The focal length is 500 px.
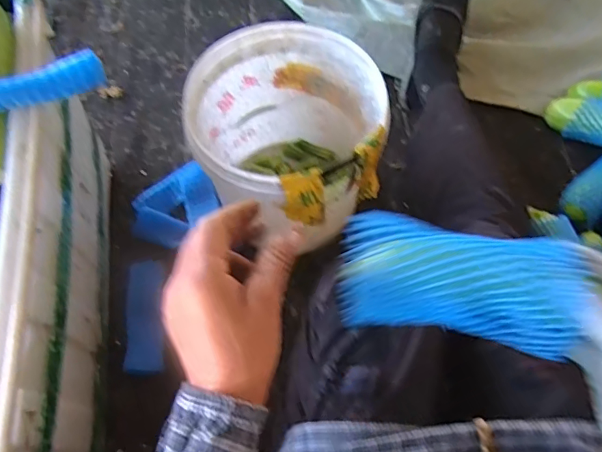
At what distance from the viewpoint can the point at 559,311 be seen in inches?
13.86

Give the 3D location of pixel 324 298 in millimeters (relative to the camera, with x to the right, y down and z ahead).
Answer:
(25, 76, 516)

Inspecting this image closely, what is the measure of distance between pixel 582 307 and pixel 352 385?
199 millimetres

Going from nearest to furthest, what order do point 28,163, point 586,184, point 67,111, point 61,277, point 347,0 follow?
1. point 28,163
2. point 61,277
3. point 67,111
4. point 586,184
5. point 347,0

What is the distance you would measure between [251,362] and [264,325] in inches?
1.00

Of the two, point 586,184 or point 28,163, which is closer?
point 28,163

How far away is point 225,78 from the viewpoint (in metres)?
0.719

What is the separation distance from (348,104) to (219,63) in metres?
0.197

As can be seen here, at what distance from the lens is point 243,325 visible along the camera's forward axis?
0.320 meters

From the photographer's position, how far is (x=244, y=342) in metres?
0.319

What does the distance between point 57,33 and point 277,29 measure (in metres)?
0.581

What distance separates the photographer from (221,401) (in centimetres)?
30.6

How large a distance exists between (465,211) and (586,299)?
11.03 inches

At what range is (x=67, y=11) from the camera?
41.12 inches

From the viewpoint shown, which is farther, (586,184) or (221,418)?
(586,184)

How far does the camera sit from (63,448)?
1.675ft

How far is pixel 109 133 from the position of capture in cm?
91.3

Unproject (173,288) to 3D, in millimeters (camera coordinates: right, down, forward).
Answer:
(-87, 42, 335)

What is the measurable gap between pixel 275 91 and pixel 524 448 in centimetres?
58.8

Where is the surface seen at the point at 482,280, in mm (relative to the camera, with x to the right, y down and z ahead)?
(135, 40, 370)

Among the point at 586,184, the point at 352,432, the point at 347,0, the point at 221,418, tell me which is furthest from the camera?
the point at 347,0

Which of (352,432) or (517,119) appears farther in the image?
(517,119)

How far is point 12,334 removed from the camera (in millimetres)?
401
